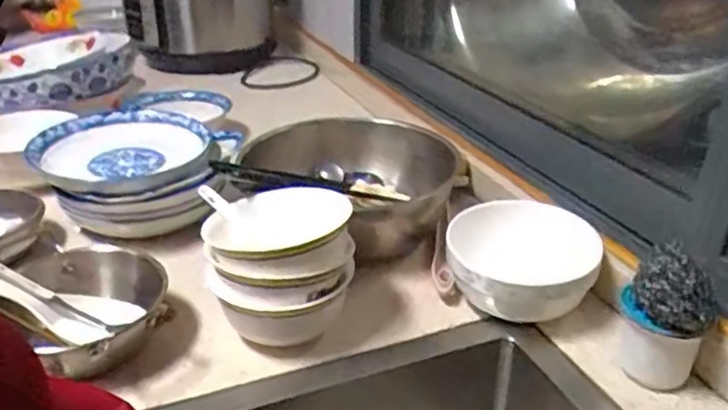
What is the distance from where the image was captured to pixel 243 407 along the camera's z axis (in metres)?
0.456

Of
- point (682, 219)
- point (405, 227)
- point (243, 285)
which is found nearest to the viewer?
point (243, 285)

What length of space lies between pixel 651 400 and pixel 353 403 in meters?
0.224

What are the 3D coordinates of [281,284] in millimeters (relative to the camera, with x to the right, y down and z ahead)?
(-61, 59, 458)

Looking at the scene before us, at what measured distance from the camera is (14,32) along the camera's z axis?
1.411 metres

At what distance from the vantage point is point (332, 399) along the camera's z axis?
1.579 ft

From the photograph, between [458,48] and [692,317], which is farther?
[458,48]

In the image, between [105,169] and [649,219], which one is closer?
[649,219]

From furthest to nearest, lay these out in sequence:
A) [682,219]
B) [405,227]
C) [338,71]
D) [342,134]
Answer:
[338,71]
[342,134]
[405,227]
[682,219]

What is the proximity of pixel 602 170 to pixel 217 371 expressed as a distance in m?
0.393

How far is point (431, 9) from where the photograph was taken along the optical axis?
1.022 meters

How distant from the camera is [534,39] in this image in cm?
106.4

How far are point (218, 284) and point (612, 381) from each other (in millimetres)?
310

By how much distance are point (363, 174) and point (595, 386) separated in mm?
360

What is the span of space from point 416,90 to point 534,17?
0.280m

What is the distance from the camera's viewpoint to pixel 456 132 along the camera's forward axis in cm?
83.0

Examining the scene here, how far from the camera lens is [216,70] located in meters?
1.206

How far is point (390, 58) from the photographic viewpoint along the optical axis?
998 mm

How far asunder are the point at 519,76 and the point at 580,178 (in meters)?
0.538

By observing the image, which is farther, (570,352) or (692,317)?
(570,352)

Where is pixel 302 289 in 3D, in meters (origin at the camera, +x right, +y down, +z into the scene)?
(-0.045, 0.062, 0.459)

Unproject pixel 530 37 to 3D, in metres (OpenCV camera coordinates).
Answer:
(0.288, -0.290, 1.072)

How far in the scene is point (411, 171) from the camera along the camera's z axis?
71.4cm
